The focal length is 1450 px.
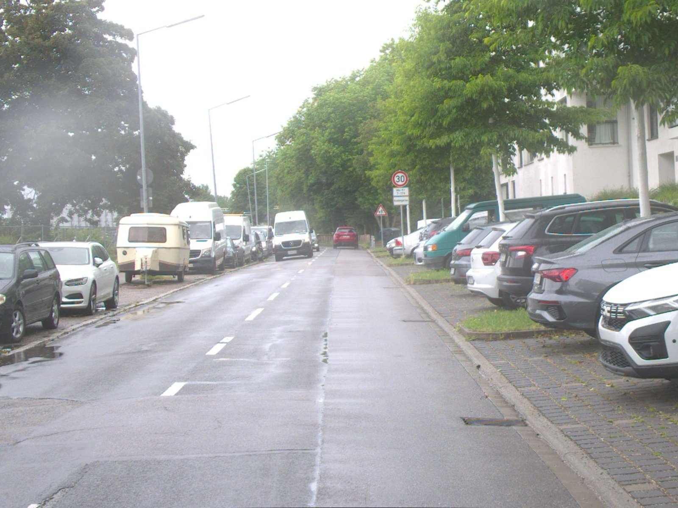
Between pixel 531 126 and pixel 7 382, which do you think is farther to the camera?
pixel 531 126

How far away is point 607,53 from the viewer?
54.8 feet

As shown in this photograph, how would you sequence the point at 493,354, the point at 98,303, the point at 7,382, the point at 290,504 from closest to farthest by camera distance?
the point at 290,504, the point at 493,354, the point at 7,382, the point at 98,303

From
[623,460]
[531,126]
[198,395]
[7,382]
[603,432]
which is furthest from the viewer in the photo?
[531,126]

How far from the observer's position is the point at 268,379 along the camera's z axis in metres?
15.2

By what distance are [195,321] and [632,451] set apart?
1748cm

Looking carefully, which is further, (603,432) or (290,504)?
(603,432)

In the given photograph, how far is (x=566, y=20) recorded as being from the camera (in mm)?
17841

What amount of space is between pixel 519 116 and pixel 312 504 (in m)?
28.4

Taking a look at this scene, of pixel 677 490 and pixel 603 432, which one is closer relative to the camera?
pixel 677 490

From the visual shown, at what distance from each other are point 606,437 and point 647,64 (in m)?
8.93

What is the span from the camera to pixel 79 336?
80.9ft

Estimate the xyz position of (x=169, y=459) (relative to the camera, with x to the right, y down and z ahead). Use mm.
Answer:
(-1117, 1353, 9605)

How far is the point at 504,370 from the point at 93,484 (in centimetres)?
797

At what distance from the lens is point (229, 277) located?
58524mm

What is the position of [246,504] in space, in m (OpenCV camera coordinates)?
(-0.51, 1.39, 8.09)

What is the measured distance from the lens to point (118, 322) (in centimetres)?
2836

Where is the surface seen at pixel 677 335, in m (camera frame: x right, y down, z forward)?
(2.54, 0.61, 10.86)

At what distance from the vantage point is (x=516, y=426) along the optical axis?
38.3 feet

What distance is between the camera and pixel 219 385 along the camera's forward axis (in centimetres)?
1452

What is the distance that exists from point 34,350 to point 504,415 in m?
11.6

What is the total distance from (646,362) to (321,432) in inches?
99.8

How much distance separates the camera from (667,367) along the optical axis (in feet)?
36.0
